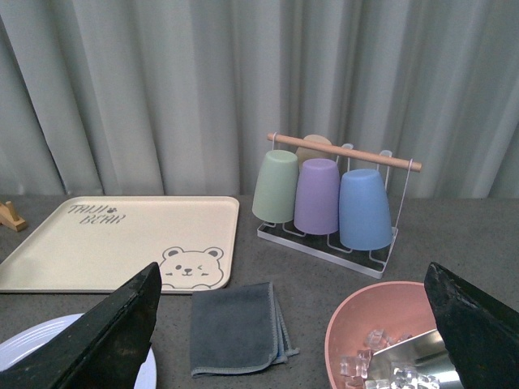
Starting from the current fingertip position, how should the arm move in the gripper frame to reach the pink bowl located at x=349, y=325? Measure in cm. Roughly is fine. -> The pink bowl located at x=349, y=325 is 9 cm right, 24 cm down and 17 cm forward.
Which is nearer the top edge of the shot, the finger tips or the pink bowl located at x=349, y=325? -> The finger tips are nearer the top of the shot than the pink bowl located at x=349, y=325.
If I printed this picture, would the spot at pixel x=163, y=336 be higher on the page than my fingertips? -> No.
